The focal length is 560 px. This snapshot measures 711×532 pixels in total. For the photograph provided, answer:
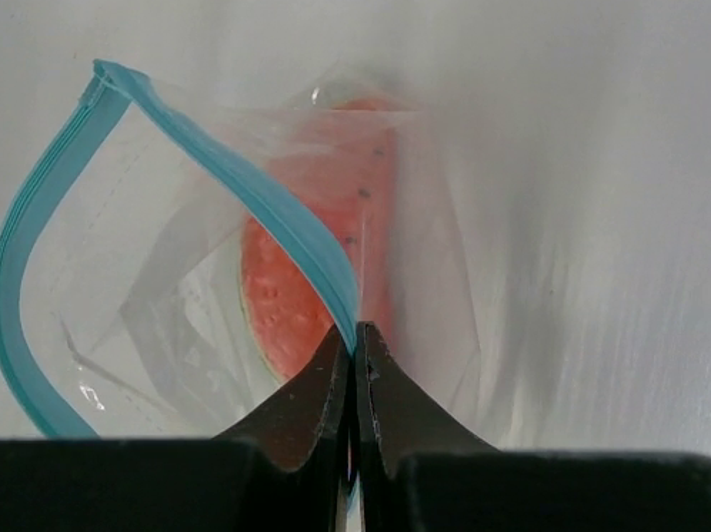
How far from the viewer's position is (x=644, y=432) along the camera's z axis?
0.674 feet

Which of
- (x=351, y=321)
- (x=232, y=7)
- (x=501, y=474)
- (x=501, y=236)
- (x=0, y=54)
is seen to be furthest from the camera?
(x=0, y=54)

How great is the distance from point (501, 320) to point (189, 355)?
7.00 inches

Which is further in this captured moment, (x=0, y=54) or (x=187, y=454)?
(x=0, y=54)

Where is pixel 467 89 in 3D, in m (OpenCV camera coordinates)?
(0.050, -0.079, 0.245)

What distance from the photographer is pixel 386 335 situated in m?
0.25

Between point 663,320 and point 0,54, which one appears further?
point 0,54

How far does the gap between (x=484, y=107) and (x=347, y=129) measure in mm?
67

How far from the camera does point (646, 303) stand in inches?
8.16

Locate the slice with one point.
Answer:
(294,295)

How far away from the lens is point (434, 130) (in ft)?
0.82

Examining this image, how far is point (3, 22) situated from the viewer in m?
0.42

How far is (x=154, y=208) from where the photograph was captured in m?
0.34

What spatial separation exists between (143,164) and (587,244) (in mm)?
258

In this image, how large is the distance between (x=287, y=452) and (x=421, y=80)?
0.22m

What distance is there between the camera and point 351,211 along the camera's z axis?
0.855ft

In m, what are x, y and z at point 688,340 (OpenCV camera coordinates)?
(0.122, 0.027, 0.200)

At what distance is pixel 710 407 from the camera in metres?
0.20
